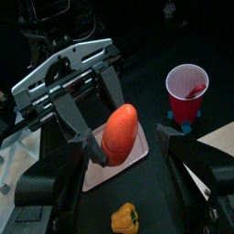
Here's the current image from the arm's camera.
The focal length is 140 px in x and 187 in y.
Question: Quick one: the spot at column 39, row 213 nearer the lens than the spot at column 204, row 38?
Answer: Yes

Question: Distance of the spot at column 131, row 185 from the lens, in mm? Number only.
Answer: 372

Question: please estimate depth for the spot at column 170, row 206
I need it in mm. Number only.
Answer: 319

Question: In three-dimensional space, how far apart are the spot at column 185, row 27 and the spot at column 131, row 185, in mm? Number only.
Answer: 577

Question: Is it the case that the spot at column 152, row 176 lies farther from the camera than the spot at column 185, row 27?
Answer: No

Question: From the camera, how far is the spot at column 171, row 66, in mm? Number only.
Answer: 565

Question: In three-dimensional space, how far apart are the spot at column 39, row 213 and the spot at column 204, row 38, in mm? Number only.
Answer: 710

